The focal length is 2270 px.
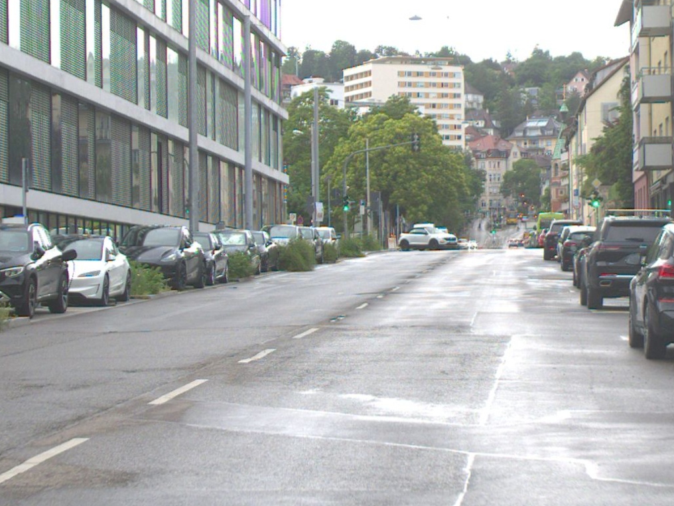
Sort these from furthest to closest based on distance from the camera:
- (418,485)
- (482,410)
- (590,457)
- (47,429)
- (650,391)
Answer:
(650,391) → (482,410) → (47,429) → (590,457) → (418,485)

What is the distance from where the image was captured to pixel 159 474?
1438 cm

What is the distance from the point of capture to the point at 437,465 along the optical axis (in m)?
14.8

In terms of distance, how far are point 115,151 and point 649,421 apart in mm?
55436

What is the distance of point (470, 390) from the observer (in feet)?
69.2

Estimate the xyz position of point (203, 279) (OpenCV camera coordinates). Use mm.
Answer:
(-3277, 644, 56138)

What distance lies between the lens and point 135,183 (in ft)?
251

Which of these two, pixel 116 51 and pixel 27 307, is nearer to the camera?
pixel 27 307

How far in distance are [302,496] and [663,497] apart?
208cm

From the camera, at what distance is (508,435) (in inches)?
663

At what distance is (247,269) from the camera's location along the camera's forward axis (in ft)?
220

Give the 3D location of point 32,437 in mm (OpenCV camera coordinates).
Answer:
(-2258, 1360, 16856)

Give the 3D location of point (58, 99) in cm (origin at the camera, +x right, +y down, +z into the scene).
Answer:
(-787, -429, 6417)

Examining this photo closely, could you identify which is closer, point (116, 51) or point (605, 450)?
point (605, 450)

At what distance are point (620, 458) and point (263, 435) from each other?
2928 millimetres

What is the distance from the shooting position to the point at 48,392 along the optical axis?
2118 cm

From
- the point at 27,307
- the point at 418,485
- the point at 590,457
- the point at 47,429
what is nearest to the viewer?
the point at 418,485

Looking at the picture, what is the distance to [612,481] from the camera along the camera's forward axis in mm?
13966

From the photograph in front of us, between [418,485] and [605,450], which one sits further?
[605,450]

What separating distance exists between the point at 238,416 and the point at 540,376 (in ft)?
18.1

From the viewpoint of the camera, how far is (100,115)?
7008cm

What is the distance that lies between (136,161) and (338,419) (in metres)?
59.2

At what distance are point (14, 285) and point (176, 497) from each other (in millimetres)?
26044
